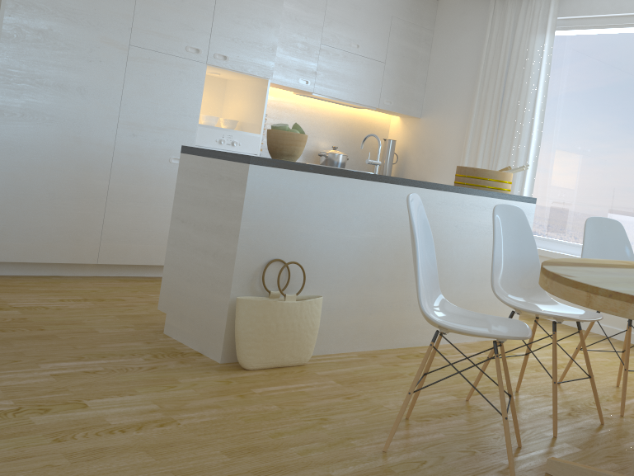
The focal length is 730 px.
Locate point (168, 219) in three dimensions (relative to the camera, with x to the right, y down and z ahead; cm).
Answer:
(-104, -13, 512)

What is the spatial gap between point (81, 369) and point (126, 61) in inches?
94.5

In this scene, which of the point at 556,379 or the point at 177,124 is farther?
the point at 177,124

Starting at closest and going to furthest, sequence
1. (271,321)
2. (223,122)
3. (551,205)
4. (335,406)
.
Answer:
(335,406)
(271,321)
(223,122)
(551,205)

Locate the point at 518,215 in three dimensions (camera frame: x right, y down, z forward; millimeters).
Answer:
(969, -109, 3517)

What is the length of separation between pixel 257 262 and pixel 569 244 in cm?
340

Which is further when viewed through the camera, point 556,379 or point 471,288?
point 471,288

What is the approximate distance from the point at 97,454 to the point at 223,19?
3615 mm

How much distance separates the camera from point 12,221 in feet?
14.5

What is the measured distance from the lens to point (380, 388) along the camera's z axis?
3349 millimetres

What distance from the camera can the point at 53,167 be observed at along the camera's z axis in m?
4.51

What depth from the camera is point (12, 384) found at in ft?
8.92

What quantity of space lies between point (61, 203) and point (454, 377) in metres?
2.61

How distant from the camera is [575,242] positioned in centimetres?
588

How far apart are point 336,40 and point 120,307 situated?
10.2 feet

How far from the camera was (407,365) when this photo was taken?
384 centimetres

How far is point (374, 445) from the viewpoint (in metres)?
2.66

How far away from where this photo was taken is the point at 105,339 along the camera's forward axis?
137 inches

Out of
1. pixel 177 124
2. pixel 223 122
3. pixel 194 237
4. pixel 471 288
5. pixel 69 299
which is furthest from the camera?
pixel 223 122

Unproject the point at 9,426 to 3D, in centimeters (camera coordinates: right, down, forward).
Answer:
(-96, 58, 235)

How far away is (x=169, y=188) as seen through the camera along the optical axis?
5.08 metres

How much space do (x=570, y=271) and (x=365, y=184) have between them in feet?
5.07

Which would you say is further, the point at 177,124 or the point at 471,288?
the point at 177,124
